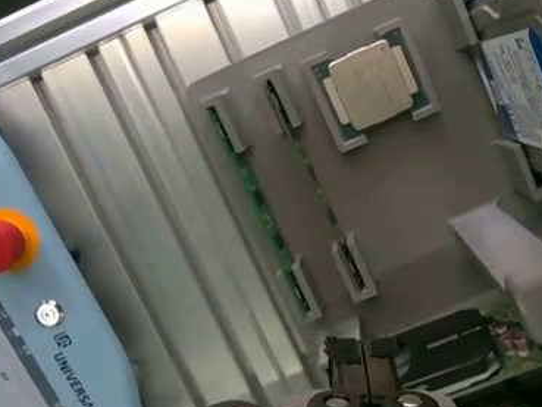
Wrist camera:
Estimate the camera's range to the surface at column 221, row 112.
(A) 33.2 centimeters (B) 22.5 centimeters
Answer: (A) 33.2 centimeters
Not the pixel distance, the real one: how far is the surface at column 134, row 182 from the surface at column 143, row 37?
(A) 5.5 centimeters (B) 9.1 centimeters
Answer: (B) 9.1 centimeters
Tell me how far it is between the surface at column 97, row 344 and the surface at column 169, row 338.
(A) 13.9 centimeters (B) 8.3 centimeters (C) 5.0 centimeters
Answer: (C) 5.0 centimeters
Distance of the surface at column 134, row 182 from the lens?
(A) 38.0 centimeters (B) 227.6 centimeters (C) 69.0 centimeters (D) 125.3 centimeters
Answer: (A) 38.0 centimeters
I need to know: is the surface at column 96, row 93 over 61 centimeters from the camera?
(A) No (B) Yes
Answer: (A) No
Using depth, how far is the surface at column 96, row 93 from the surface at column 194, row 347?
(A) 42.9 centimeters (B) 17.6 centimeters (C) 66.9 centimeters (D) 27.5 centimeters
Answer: (B) 17.6 centimeters
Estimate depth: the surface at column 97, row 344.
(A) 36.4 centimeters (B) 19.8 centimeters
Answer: (A) 36.4 centimeters
